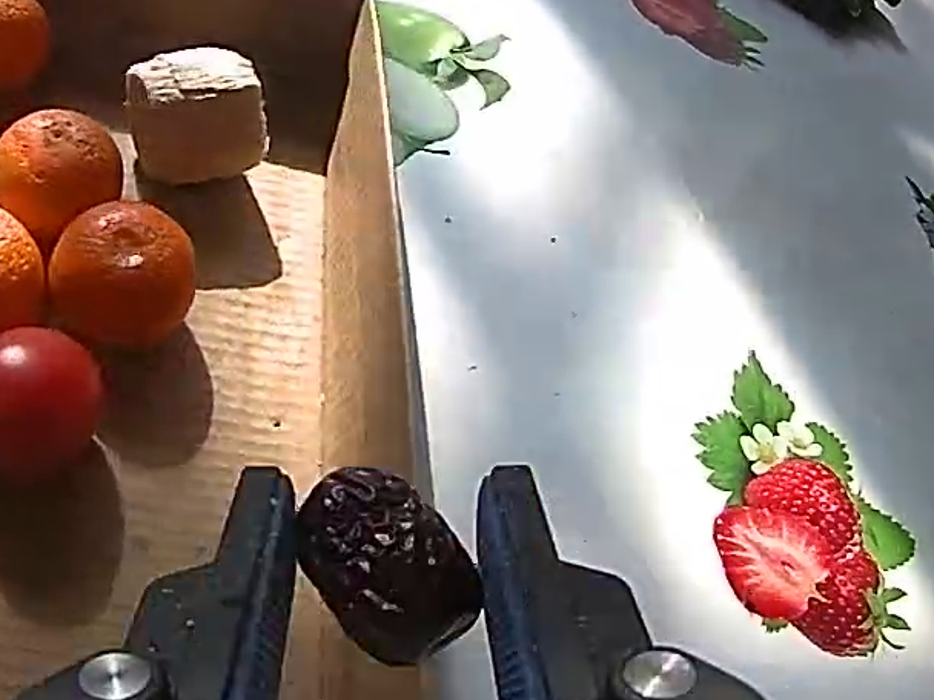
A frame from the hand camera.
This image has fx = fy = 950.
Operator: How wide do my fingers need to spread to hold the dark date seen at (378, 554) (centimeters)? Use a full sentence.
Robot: A grasp on the dark date seen at (378, 554) requires a jaw opening of about 1.9 centimeters.
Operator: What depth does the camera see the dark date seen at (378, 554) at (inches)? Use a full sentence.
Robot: The dark date seen at (378, 554) has a depth from the camera of 4.6 inches.
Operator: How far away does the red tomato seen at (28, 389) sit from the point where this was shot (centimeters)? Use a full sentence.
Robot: From the lens, the red tomato seen at (28, 389) is about 16.9 centimeters away.
